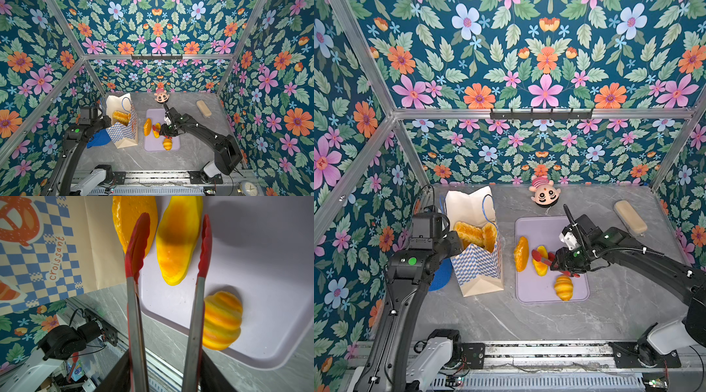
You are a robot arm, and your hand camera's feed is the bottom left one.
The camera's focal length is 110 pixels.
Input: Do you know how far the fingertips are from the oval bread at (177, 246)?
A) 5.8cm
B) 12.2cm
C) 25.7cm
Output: B)
